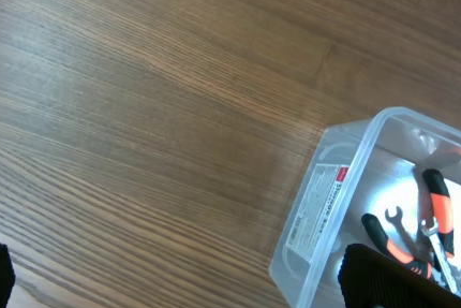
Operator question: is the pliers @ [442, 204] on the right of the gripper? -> yes
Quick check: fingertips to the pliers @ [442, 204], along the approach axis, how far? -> 8.3 in
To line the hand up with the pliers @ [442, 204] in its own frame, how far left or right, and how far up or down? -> right: 10.3 in, then down: 5.5 in
